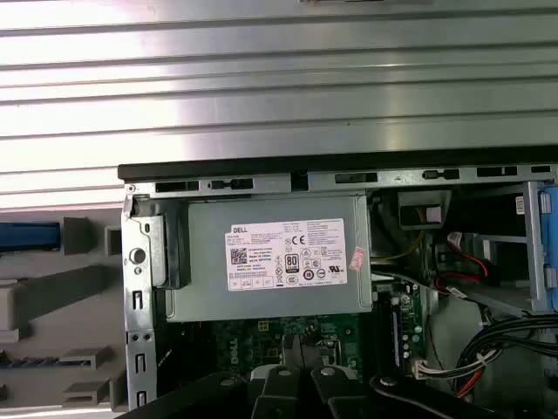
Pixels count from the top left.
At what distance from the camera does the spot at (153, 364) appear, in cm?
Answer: 20.6 centimetres, roughly.
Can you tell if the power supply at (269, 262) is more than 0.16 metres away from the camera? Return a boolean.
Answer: True
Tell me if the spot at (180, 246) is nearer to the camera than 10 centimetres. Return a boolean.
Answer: False
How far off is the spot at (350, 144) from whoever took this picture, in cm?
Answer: 38.5 centimetres, roughly.
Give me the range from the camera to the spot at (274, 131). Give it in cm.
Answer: Looks like 38.4 centimetres.
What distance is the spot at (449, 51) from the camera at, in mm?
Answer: Somewhere near 390 millimetres.
